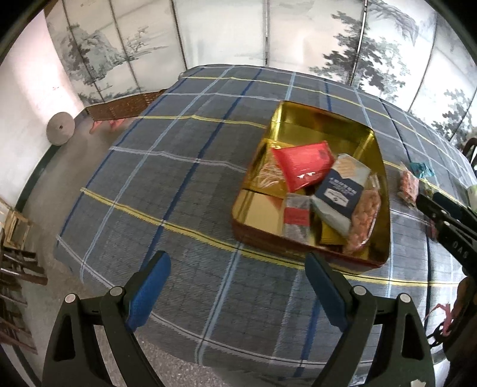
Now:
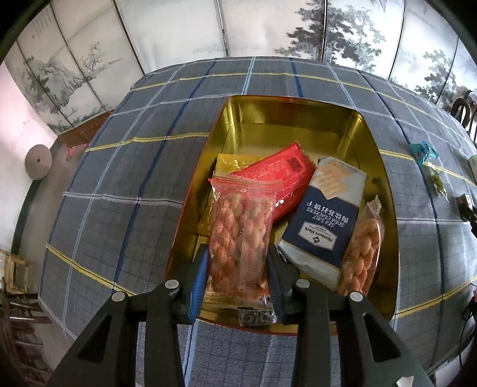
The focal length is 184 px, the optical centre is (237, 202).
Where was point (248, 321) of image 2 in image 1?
[290, 239]
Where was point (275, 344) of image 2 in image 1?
[299, 281]
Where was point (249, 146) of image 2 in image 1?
[289, 138]
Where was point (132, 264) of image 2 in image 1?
[186, 206]
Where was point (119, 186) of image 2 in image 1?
[178, 148]
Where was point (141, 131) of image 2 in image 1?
[198, 111]
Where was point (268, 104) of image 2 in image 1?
[307, 112]
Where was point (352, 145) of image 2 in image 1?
[364, 153]
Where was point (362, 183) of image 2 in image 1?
[367, 174]
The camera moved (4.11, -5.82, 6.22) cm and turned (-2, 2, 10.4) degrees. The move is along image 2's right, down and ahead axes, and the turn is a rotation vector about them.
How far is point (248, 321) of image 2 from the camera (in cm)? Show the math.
Match in image 1: (290, 239)
Lens distortion: too large to triangulate
Estimated depth ≈ 10.3 cm
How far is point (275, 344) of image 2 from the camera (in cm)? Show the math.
Match in image 1: (299, 281)
Lens distortion: too large to triangulate
Estimated depth ≈ 12.3 cm
